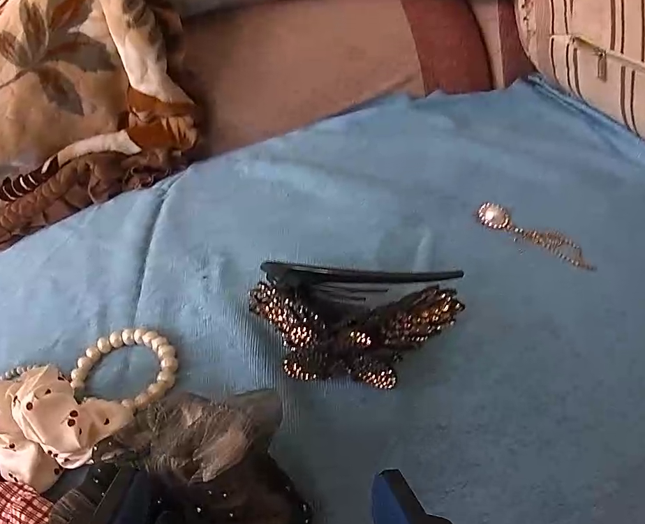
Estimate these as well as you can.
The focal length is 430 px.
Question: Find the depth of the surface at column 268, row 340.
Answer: Roughly 216mm from the viewpoint.

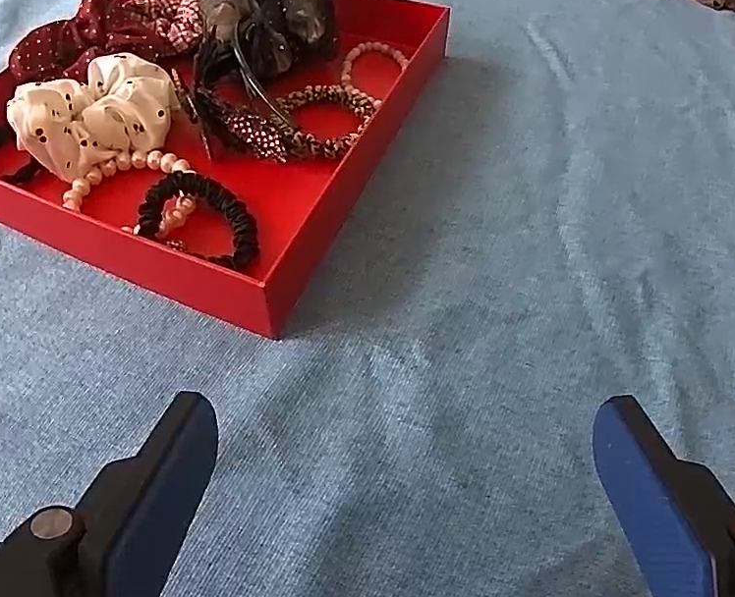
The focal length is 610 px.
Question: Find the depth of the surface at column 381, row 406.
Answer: Roughly 219mm from the viewpoint.

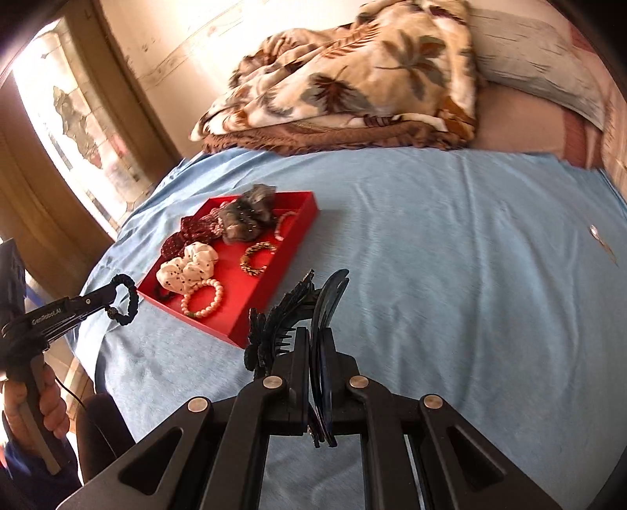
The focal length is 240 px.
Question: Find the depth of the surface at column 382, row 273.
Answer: Roughly 259mm from the viewpoint.

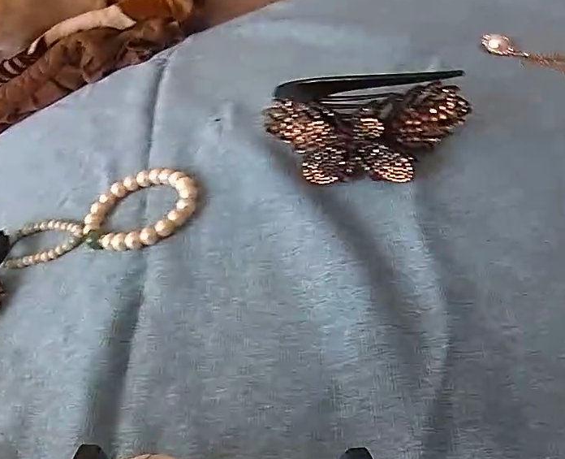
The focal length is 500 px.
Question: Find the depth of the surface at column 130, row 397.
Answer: Roughly 190mm from the viewpoint.

